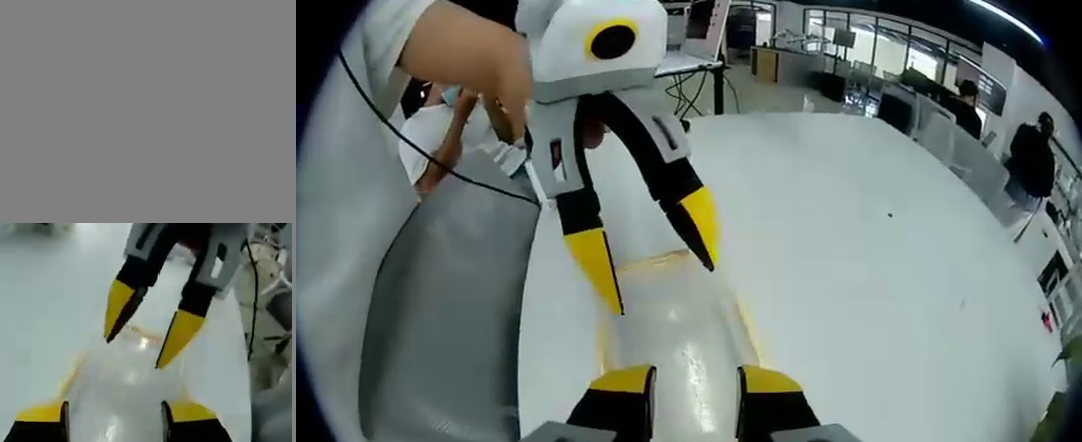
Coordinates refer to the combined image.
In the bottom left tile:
in the picture how much farther away the spot at pixel (x=12, y=267) is than the spot at pixel (x=69, y=352)
Measure in inches. Leave out the unit.
Answer: 4.1
Is the spot at pixel (x=205, y=352) further back in the scene than the spot at pixel (x=3, y=330)?
Answer: yes
Tell me whether the spot at pixel (x=234, y=293) is closer to the camera than the spot at pixel (x=175, y=319).
Answer: no
depth from camera for the spot at pixel (x=62, y=231)
Measure in inches. Leave out the unit.
Answer: 19.9
